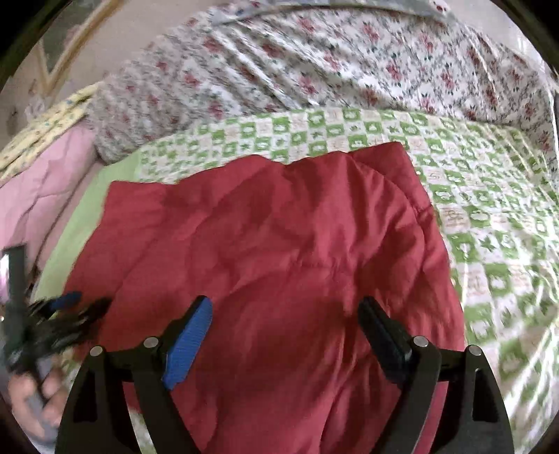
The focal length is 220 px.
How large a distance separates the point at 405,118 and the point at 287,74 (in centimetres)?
27.9

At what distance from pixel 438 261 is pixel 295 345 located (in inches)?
4.41

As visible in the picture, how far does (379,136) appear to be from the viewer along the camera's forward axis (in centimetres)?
35.5

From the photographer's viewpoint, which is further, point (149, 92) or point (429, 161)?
point (149, 92)

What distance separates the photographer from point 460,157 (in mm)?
284

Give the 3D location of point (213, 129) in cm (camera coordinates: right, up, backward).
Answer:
(-17.6, 27.7, -47.3)

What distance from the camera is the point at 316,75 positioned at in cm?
37.6

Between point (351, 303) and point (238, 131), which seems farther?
point (238, 131)

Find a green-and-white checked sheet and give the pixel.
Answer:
(489, 224)

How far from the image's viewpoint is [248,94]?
1.379ft

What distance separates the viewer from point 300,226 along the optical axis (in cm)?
14.4

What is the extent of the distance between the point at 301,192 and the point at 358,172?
0.053 m

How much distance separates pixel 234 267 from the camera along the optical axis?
13.9cm

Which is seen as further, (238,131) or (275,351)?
(238,131)

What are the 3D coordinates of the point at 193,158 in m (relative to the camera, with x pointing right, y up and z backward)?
(-0.230, 0.208, -0.488)

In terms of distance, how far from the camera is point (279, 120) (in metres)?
0.441

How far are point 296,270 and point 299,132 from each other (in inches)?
15.37

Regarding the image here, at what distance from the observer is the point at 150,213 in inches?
9.29
